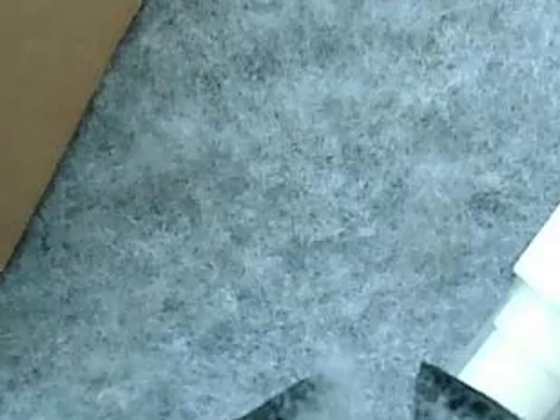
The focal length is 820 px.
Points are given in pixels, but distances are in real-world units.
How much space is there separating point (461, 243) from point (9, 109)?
76 mm

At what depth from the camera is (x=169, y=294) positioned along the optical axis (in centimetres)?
14.9

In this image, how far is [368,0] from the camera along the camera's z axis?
0.148m

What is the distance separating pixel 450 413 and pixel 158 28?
9.0 cm

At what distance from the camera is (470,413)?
10.9 centimetres

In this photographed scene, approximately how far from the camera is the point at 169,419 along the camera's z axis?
0.146 m

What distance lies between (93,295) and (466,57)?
0.080 m

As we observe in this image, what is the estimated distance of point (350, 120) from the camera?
14.5cm

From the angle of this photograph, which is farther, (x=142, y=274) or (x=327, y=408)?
(x=142, y=274)

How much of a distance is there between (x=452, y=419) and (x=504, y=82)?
0.061 meters

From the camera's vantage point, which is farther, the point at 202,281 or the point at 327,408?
the point at 202,281

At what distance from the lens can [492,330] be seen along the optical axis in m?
0.124

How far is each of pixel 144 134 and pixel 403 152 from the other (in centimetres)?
4.8

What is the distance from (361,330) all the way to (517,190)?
3.6 cm

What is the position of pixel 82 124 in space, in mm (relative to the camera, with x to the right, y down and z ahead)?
(-36, -16, 158)

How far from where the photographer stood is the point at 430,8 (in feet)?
0.474

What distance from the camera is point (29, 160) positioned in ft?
0.483

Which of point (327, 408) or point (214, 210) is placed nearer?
point (327, 408)

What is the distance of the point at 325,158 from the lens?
0.477ft

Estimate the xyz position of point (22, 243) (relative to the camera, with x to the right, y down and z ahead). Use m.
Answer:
(-0.048, 0.006, 0.159)

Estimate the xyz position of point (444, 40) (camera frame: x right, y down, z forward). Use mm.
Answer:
(29, -30, 143)
